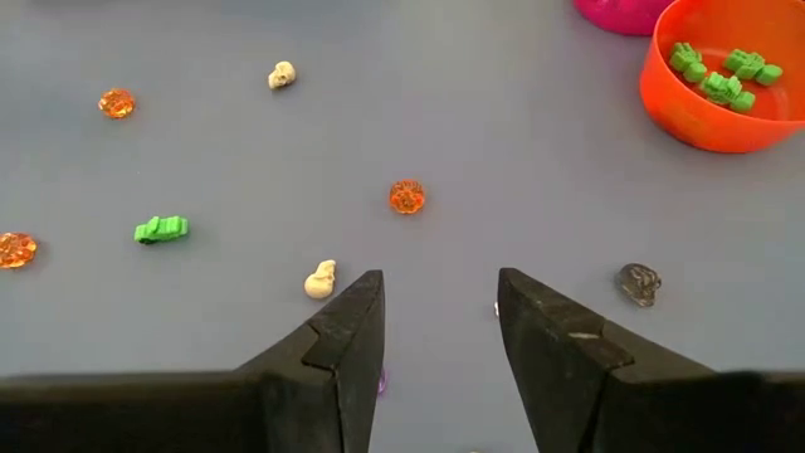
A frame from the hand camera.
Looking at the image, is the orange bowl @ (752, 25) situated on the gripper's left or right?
Right
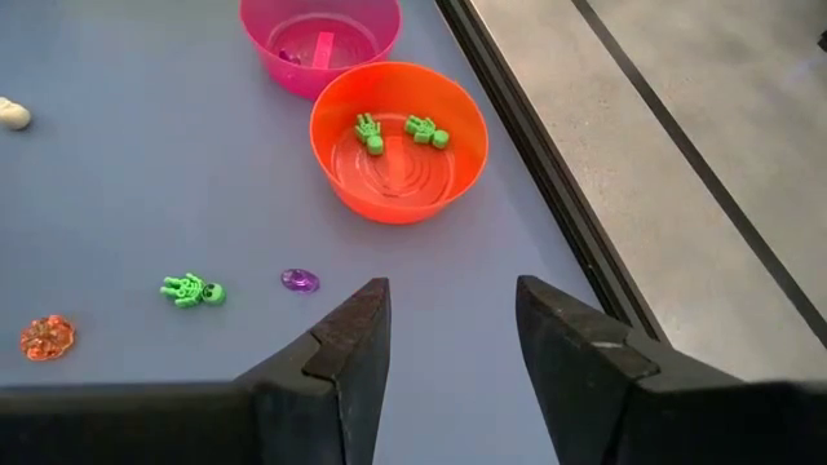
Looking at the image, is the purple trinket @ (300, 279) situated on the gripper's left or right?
Left
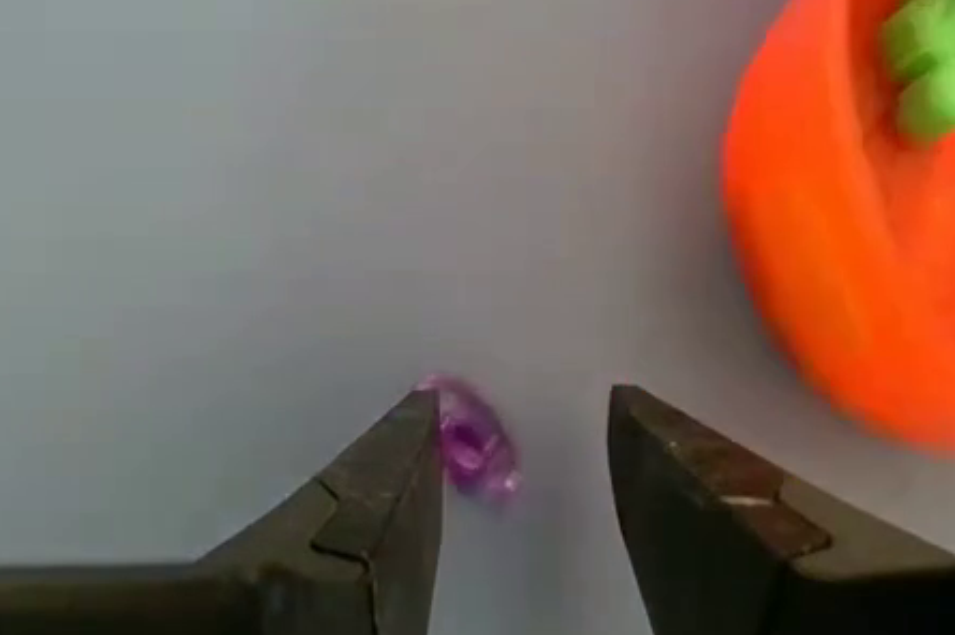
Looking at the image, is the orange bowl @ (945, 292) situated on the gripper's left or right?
Right
